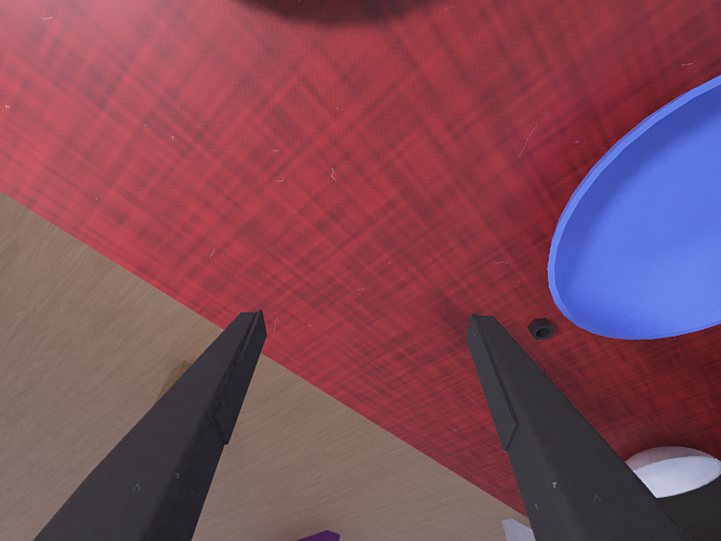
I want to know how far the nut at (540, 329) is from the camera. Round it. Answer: 22 cm
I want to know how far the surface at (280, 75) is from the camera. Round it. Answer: 14 cm
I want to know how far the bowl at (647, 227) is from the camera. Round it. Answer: 18 cm
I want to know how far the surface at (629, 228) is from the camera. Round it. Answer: 18 cm
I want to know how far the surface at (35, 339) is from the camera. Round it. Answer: 133 cm
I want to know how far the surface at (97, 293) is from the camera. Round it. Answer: 120 cm
